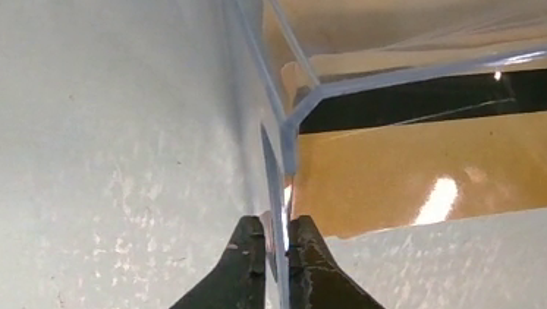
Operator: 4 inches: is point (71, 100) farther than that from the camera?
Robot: Yep
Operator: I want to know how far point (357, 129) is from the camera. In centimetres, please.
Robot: Point (357, 129) sits about 14.6 centimetres away.
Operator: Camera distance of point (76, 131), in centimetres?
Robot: About 14.6 centimetres.
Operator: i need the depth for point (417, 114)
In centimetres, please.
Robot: 14.8 centimetres or so.
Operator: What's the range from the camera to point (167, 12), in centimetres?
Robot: Somewhere near 13.3 centimetres.
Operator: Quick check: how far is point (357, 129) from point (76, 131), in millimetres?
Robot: Looks like 64 millimetres.
